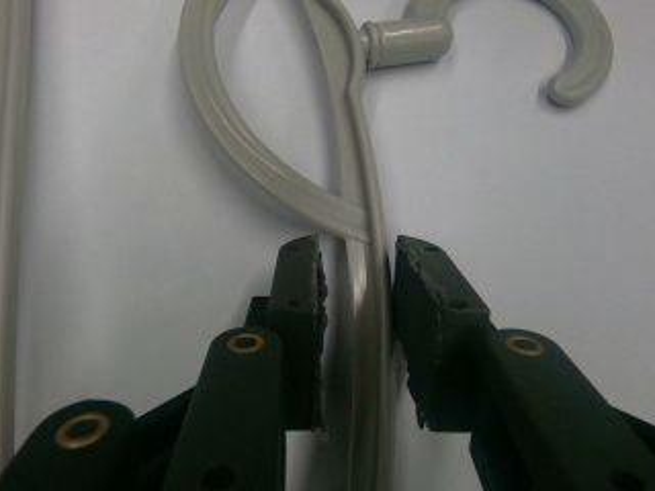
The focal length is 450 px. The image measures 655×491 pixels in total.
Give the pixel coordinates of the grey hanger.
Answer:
(351,154)

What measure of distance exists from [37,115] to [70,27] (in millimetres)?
36

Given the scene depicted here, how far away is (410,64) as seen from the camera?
144mm

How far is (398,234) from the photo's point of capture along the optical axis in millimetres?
109

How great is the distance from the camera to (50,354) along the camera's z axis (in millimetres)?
95

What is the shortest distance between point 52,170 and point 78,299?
0.04 metres

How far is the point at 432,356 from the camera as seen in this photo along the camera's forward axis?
0.250ft

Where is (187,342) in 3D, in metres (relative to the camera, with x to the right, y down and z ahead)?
(-0.031, 0.021, 0.096)

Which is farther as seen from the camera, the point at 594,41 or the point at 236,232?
the point at 594,41

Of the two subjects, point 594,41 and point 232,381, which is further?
point 594,41

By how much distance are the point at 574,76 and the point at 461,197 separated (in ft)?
0.19

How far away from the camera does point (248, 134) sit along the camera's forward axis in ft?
0.34

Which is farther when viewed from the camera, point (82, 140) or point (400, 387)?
point (82, 140)

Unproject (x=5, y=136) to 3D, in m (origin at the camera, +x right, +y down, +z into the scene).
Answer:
(-0.079, -0.027, 0.106)

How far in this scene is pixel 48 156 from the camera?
12.3cm

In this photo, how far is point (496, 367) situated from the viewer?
2.64 inches

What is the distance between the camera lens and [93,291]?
0.12 meters

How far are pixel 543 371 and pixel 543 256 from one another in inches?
2.74
